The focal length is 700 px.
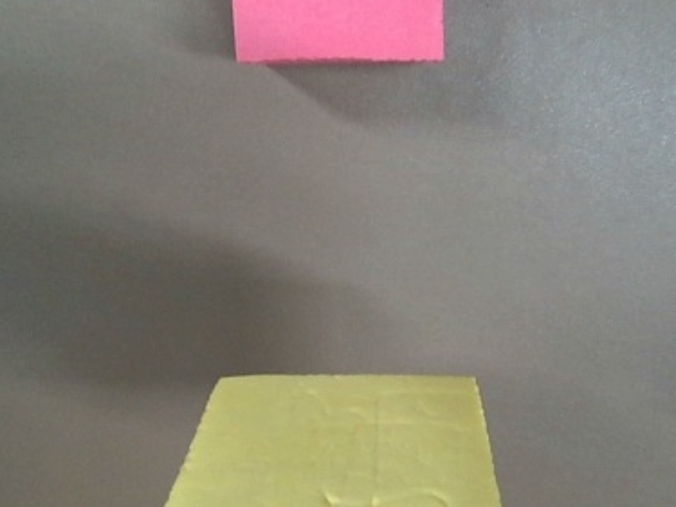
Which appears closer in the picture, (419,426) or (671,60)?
(419,426)

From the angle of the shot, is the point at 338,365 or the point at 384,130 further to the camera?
the point at 338,365

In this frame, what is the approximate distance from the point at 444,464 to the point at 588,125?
174mm

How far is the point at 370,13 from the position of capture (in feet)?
0.656

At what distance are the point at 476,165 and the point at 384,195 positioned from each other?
3.7cm

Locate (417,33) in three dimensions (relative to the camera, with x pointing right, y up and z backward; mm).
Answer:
(23, 63, -201)

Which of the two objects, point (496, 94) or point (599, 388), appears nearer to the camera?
point (496, 94)

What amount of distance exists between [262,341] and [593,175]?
5.74 inches

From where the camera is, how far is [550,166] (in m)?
0.263

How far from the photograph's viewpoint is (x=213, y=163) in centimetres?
26.6

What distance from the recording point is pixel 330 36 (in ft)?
0.663

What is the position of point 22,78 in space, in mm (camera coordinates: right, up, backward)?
(-113, 63, -260)

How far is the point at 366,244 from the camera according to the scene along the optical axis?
272 millimetres

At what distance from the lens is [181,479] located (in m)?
0.129

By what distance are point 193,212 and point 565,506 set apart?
0.663 feet

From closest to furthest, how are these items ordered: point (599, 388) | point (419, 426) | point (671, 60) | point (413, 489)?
1. point (413, 489)
2. point (419, 426)
3. point (671, 60)
4. point (599, 388)

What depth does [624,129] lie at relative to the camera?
259 millimetres

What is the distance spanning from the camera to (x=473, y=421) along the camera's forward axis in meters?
0.145

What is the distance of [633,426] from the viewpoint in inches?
11.35

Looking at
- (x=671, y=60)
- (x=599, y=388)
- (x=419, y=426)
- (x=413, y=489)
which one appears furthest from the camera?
(x=599, y=388)

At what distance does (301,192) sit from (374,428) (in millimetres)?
140

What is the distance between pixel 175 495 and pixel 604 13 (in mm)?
220

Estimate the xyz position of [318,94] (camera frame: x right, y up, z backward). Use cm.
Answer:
(-0.7, 5.8, -25.9)
